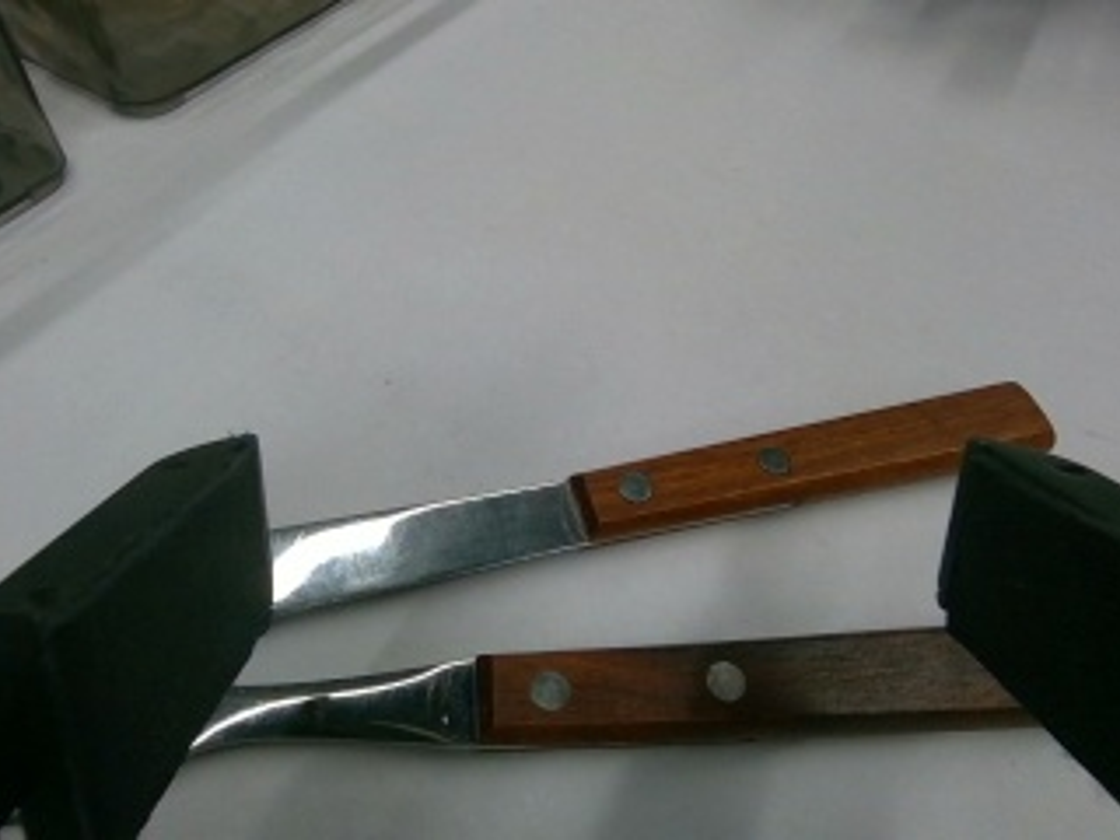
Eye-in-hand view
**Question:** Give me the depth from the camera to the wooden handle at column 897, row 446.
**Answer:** 6 inches

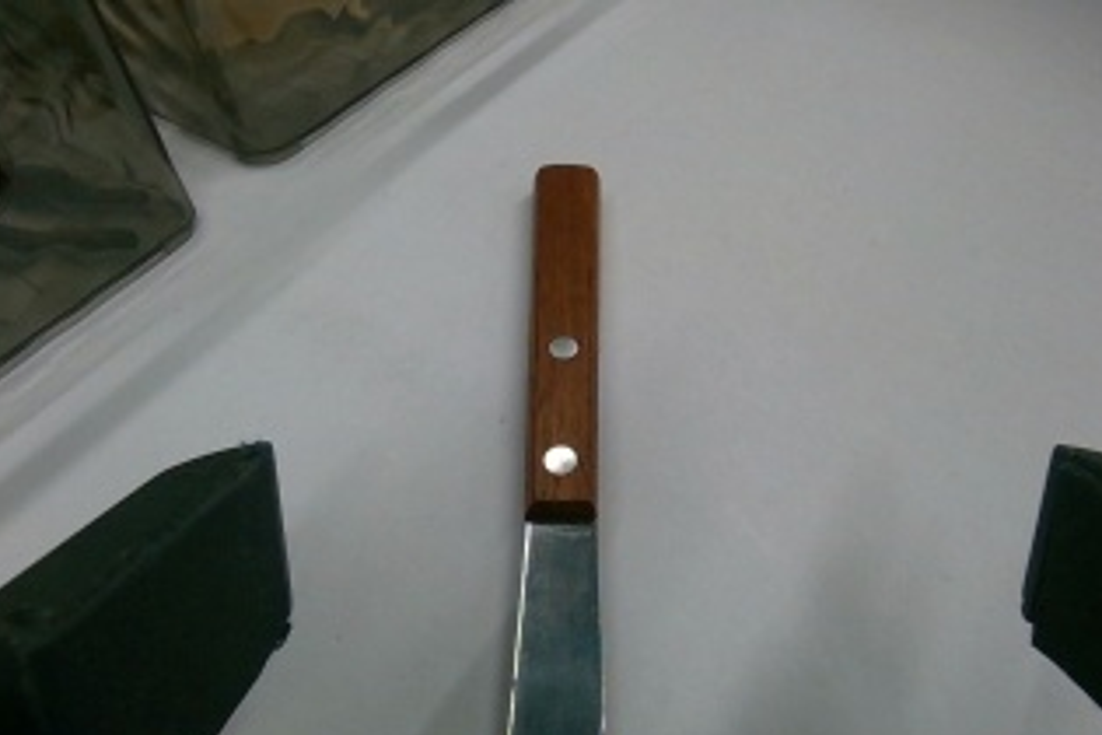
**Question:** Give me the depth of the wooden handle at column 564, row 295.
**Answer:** 6 inches

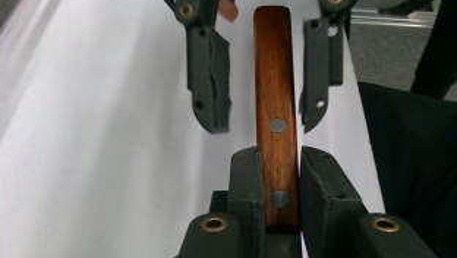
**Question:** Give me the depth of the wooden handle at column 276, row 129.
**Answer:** 4 inches

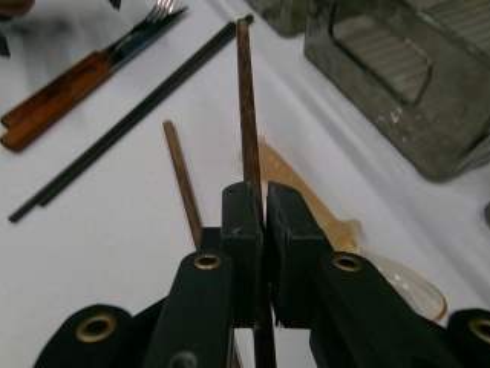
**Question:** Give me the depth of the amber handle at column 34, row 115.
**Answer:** 9 inches

